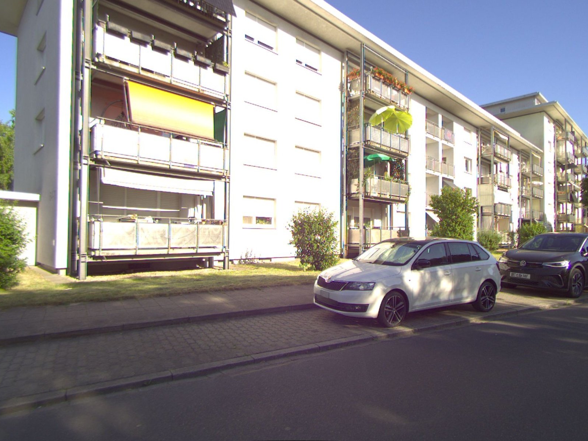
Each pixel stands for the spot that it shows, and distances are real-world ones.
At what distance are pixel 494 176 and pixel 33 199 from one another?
36.1m

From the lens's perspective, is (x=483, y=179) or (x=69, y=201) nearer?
(x=69, y=201)

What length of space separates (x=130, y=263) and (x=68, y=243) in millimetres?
2526

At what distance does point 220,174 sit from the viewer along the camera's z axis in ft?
44.9

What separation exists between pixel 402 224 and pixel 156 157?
63.5ft

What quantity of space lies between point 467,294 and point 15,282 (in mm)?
10343

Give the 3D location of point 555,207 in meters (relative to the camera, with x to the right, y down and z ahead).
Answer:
(39.33, -1.90, 53.99)

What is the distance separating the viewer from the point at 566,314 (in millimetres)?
6968

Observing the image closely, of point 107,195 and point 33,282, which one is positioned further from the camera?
point 107,195

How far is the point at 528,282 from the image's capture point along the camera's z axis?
936 cm

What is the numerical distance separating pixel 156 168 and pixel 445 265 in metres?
9.51

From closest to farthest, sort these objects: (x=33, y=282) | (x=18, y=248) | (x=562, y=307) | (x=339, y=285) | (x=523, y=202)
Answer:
1. (x=339, y=285)
2. (x=562, y=307)
3. (x=18, y=248)
4. (x=33, y=282)
5. (x=523, y=202)

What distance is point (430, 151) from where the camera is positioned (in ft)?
99.9

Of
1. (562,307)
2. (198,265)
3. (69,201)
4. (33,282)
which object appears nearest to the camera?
(562,307)

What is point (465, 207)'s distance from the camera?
2052cm

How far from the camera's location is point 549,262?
9.20 meters

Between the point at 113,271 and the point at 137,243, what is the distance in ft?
6.70

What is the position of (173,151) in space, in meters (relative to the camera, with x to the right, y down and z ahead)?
(-4.07, -2.23, 12.23)

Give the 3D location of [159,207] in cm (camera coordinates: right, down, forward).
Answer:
(-528, -48, 1427)

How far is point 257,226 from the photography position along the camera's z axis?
16.9 m

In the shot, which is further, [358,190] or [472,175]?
[472,175]

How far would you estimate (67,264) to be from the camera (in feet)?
37.0

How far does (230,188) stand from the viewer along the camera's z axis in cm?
1590
